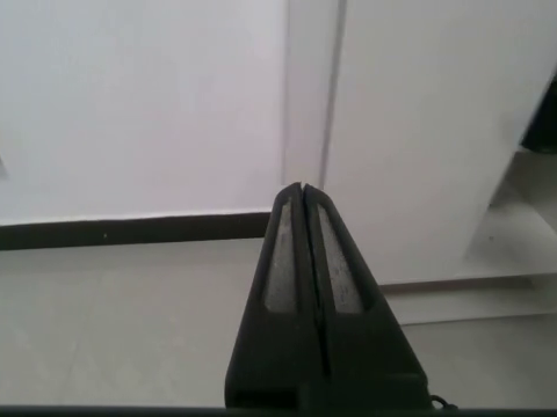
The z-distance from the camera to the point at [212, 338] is 25.4 in.
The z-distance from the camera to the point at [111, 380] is 23.1 in.
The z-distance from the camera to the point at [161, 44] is 22.3 in.
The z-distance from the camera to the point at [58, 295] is 26.9 in.
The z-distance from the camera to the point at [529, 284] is 29.6 in.
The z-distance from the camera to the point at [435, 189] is 18.9 in.
